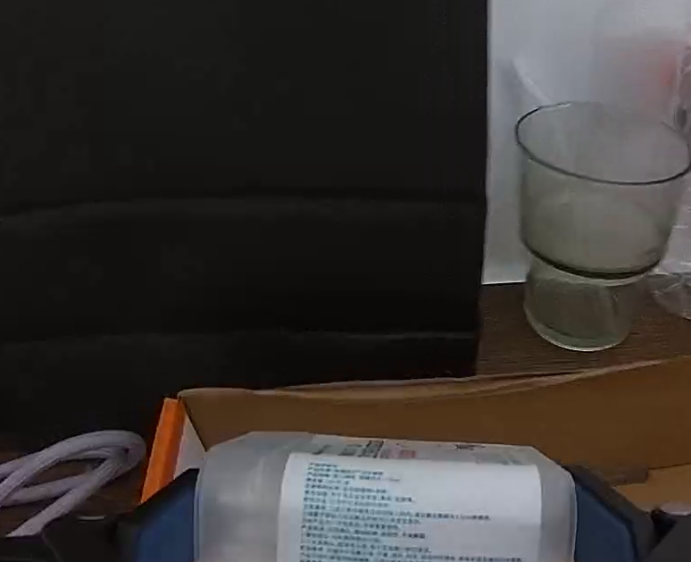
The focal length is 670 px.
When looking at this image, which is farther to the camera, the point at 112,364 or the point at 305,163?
the point at 112,364

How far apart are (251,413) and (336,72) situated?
0.399ft

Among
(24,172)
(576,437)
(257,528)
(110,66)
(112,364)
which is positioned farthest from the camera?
(112,364)

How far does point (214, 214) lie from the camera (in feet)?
0.75

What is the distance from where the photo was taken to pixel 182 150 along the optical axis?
0.21 meters

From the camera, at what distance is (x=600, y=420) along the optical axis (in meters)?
0.24

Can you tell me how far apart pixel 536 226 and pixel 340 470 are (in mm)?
201

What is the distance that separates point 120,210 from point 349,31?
104mm

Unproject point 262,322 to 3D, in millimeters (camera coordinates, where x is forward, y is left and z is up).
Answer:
(258, 32, -16)

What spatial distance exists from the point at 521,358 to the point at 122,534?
25.8 centimetres

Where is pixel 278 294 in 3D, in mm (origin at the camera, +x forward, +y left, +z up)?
(249, 25, -5)

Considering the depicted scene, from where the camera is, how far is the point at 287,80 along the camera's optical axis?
7.79 inches

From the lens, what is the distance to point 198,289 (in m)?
0.25

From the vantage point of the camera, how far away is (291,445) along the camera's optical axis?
0.14 metres

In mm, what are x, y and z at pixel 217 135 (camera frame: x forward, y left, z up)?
(211, 42, 47)

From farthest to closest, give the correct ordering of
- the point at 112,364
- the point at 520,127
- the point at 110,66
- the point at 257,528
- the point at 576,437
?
the point at 520,127
the point at 112,364
the point at 576,437
the point at 110,66
the point at 257,528

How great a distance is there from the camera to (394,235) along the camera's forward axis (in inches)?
9.04

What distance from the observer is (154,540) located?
0.11m

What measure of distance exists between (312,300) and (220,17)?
0.11 meters

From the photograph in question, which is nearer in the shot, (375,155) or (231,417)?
(375,155)

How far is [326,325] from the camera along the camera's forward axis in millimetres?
257

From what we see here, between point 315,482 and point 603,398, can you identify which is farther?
point 603,398

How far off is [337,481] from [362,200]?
117mm
